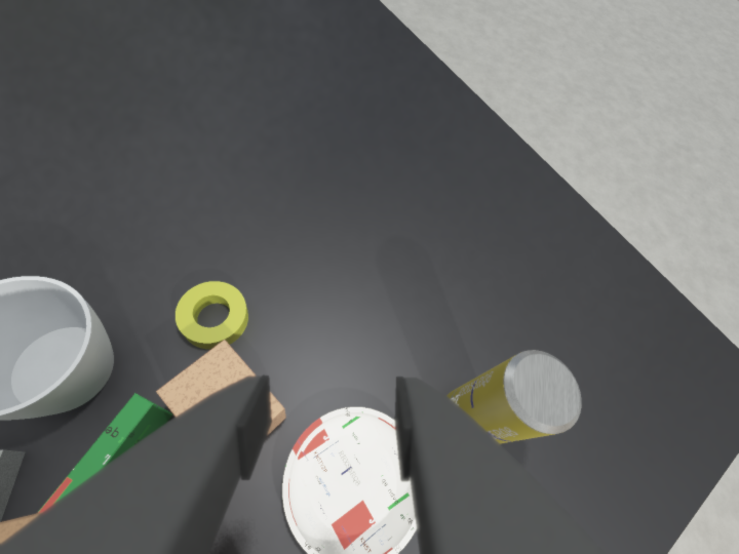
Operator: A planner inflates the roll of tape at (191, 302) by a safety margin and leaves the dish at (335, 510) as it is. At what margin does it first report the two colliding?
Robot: Around 0.106 m.
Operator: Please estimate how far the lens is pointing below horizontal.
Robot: Around 61 degrees.
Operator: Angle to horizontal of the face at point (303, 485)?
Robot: Around 29 degrees.
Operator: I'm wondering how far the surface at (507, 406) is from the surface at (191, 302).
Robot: Around 0.278 m.
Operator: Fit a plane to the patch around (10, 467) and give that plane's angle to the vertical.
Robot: Around 0 degrees.
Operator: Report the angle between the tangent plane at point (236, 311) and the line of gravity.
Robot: Around 90 degrees.
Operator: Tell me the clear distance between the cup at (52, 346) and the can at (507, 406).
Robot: Around 0.278 m.
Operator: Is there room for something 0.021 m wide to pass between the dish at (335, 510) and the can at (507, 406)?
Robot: Yes.
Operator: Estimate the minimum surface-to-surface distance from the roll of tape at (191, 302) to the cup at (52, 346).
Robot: Around 0.051 m.
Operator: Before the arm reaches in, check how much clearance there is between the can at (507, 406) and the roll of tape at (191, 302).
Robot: Around 0.199 m.
